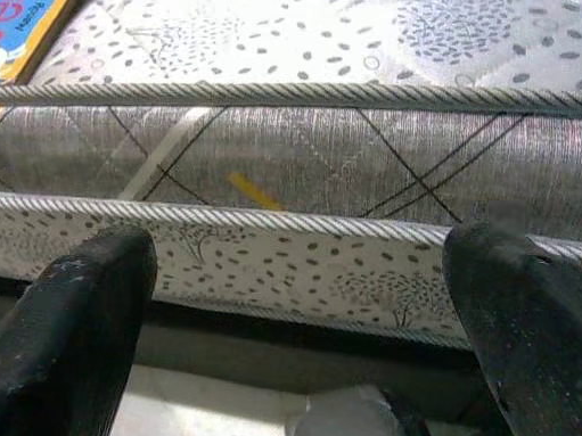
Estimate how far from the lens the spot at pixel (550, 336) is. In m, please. Approximately 0.066 m.
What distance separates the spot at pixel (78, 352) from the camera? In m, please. Approximately 0.061 m.
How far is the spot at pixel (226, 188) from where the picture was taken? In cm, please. About 25.0 cm from the camera.
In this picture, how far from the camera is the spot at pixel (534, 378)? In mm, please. Depth: 70 mm.
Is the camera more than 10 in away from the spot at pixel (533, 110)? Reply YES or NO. NO
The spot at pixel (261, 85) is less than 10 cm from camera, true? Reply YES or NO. NO
